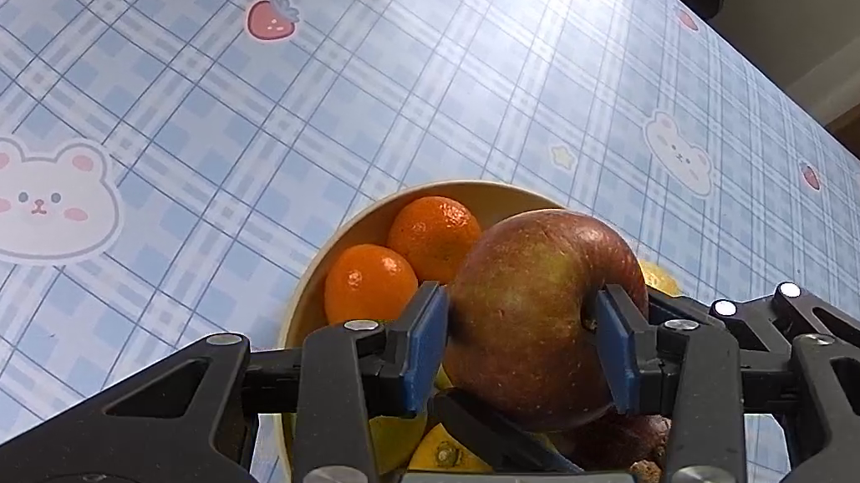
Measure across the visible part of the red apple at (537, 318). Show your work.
Real size ≈ 5.7 cm
Endpoints: (504, 411), (576, 213)
Size in the image = √((576 − 504)² + (411 − 213)²) = 211 px
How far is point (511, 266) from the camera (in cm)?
15.7
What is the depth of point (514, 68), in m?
0.364
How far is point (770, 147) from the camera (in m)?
0.501
